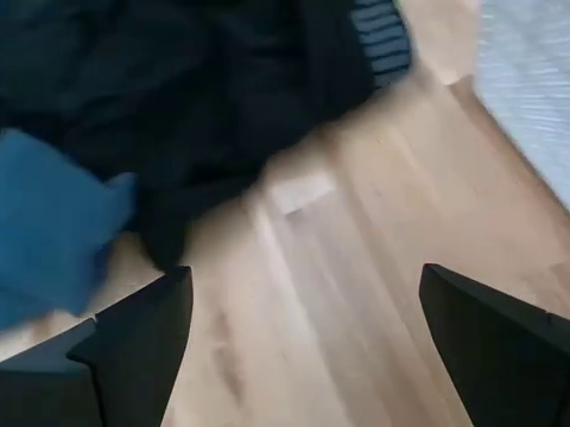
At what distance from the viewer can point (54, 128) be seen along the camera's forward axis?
255 mm

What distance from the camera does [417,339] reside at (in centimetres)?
18.9

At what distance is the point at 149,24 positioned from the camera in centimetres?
21.2

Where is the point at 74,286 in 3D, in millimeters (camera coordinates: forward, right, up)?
(226, -124, -43)

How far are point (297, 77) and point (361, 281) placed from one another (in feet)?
0.408

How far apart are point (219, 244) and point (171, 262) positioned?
0.101 feet

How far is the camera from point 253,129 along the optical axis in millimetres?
229

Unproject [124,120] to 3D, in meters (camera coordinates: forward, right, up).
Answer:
(0.216, -0.090, 0.052)

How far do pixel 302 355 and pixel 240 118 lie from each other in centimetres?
13.7

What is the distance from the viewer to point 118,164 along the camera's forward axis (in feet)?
0.735

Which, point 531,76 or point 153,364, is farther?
point 531,76

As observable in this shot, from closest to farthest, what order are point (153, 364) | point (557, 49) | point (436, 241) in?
point (153, 364) < point (557, 49) < point (436, 241)

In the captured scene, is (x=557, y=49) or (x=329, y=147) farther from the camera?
(x=329, y=147)

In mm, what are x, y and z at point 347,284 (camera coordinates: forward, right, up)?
(208, 33, -38)

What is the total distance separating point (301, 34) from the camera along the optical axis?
9.14 inches

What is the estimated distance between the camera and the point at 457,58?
0.798 feet

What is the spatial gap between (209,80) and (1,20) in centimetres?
16.5

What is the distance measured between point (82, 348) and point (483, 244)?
190mm

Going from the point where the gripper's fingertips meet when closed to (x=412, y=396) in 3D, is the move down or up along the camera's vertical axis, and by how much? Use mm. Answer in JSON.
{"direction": "down", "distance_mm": 66}

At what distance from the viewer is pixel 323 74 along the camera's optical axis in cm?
22.0

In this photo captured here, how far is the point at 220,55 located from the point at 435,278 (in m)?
0.187

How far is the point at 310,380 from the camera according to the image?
19.5 centimetres

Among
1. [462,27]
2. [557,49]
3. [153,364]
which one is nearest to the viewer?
[153,364]

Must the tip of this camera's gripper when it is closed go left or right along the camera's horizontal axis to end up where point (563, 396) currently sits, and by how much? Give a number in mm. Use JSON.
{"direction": "right", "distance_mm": 35}

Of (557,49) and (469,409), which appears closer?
(469,409)

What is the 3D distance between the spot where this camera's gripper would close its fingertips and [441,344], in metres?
0.035

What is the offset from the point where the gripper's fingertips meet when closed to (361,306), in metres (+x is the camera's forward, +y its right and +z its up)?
(0.093, 0.030, -0.029)
